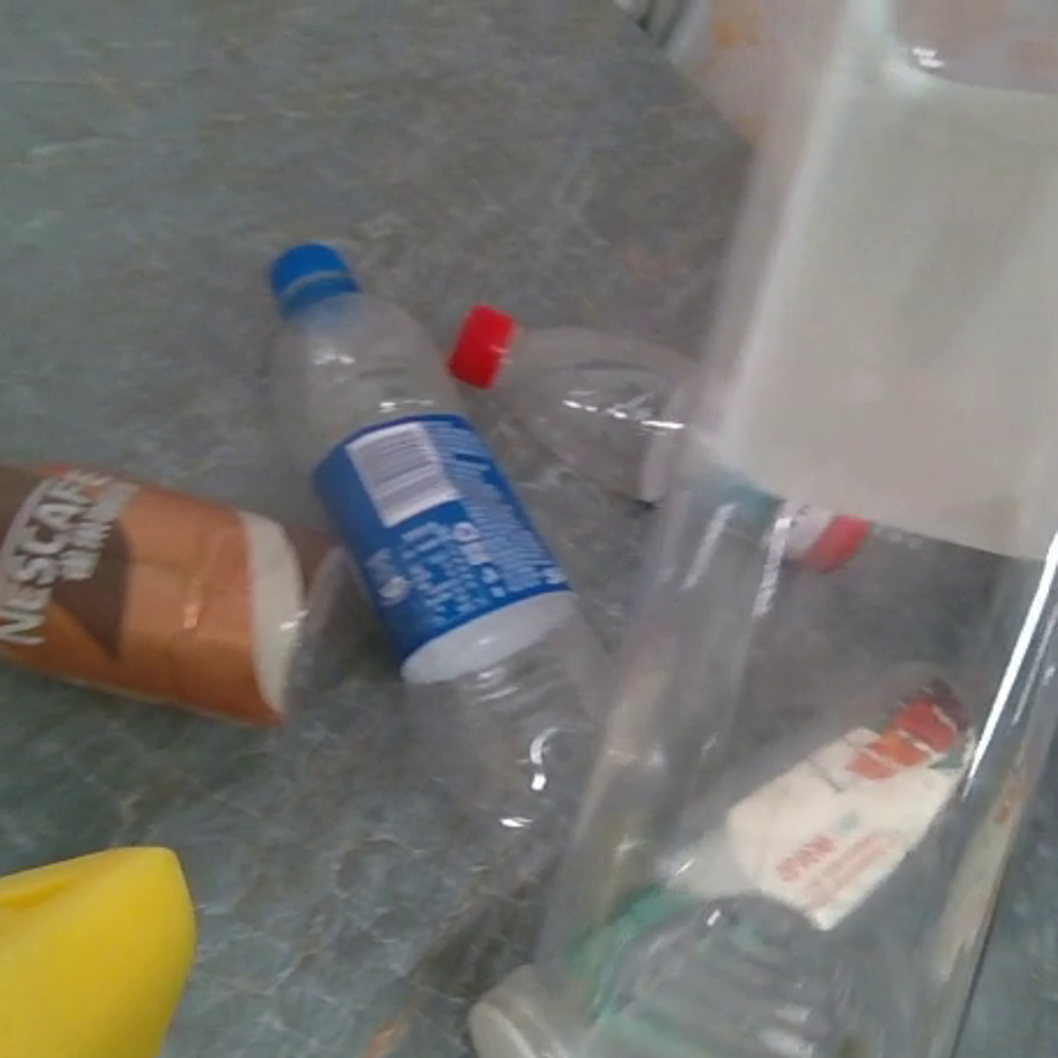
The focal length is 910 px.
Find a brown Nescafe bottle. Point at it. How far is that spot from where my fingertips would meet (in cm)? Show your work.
Where the fingertips would meet: pixel (641, 894), depth ≈ 9.4 cm
Brown Nescafe bottle: pixel (103, 579), depth ≈ 22.7 cm
Forward = object depth - fingertip depth = 22.7 - 9.4 = 13.3 cm
Right of the fingertips ≈ -13.3 cm
Down from the fingertips ≈ -2.9 cm
Straight-line distance = √(forward² + right² + down²) = √(13.3² + (-13.3)² + (-2.9)²) = 19.0 cm
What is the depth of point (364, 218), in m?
0.433
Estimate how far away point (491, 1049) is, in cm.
23.8
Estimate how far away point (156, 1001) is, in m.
0.088
